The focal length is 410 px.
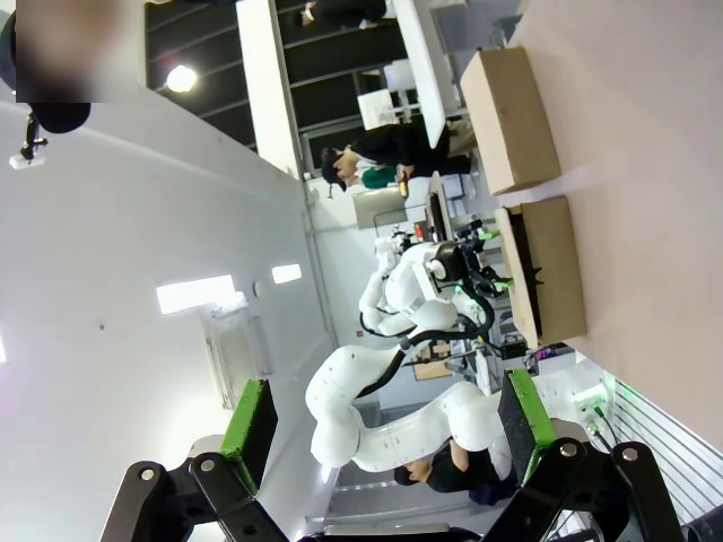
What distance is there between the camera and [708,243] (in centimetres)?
28.5

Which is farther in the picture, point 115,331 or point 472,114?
point 115,331

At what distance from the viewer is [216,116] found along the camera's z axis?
546.3 cm

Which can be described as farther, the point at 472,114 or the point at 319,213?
the point at 319,213

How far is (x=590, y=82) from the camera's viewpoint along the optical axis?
434 mm

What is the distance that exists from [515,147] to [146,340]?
84.53 inches

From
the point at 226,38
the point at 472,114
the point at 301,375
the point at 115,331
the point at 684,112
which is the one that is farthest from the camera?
the point at 226,38

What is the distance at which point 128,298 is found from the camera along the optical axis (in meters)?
2.000

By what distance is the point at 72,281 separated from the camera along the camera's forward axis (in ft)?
5.260

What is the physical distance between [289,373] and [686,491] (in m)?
3.961

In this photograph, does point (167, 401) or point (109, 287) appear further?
point (167, 401)

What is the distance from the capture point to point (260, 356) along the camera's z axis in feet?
11.726

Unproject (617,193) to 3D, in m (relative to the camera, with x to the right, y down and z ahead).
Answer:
(0.327, -0.109, 0.449)

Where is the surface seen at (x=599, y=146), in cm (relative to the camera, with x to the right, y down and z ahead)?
(31.6, -17.7, 46.5)

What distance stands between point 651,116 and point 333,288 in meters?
5.929

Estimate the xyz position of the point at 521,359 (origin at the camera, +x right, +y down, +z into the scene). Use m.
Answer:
(1.032, 0.520, 2.493)

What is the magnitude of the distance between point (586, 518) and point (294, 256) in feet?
15.520

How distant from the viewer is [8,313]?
1.197 metres

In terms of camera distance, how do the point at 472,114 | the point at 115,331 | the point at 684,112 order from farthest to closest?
the point at 115,331 > the point at 472,114 > the point at 684,112

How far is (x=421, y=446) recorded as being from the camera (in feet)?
3.048

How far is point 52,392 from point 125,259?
90.2cm

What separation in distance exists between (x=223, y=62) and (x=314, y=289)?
3.695 m

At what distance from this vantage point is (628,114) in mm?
371
